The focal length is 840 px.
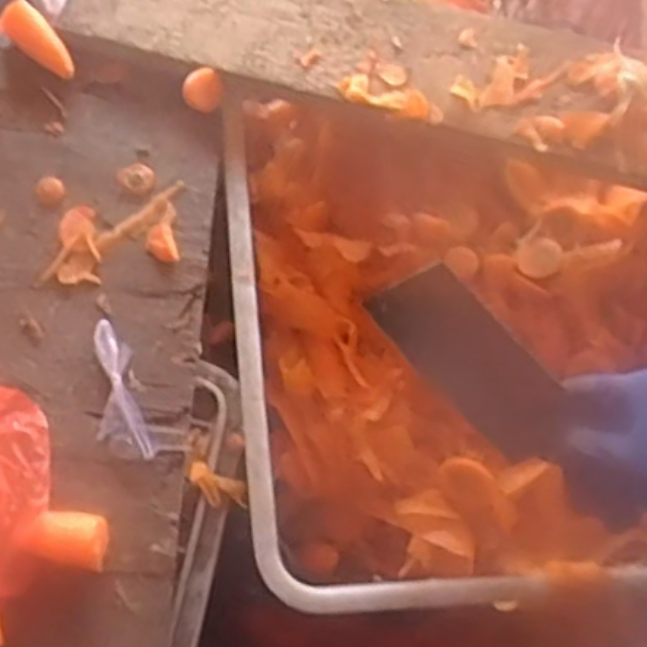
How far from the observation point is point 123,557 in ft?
1.66

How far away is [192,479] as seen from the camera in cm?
53.7

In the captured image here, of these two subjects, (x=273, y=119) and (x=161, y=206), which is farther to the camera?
(x=273, y=119)

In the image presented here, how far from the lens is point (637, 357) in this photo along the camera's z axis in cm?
63.6

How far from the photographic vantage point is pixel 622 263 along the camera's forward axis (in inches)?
26.31

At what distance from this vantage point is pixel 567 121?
2.038 ft

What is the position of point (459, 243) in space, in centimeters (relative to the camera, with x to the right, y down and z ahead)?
(10.3, -6.0, 67.0)

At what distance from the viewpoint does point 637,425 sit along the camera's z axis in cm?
47.5

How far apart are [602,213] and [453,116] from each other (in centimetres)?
15.6

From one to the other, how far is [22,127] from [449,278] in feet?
1.06

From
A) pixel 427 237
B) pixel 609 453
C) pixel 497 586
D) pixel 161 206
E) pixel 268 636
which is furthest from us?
pixel 268 636

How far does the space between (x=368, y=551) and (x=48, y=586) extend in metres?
0.26

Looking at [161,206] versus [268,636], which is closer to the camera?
[161,206]

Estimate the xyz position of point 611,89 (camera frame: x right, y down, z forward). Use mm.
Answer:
(199, -161, 628)

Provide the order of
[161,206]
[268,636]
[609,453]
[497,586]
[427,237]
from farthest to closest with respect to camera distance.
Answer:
[268,636]
[427,237]
[161,206]
[497,586]
[609,453]

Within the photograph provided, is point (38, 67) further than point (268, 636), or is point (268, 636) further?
point (268, 636)

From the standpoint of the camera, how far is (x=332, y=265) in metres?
0.66

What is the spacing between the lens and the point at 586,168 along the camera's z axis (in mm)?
625

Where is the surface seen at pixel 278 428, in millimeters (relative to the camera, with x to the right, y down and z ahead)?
(-34, 78, 618)

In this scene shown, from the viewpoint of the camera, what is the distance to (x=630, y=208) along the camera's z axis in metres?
0.68

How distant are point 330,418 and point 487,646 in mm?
307

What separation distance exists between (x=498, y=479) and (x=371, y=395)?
0.358 feet

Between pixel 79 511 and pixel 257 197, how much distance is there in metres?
0.29
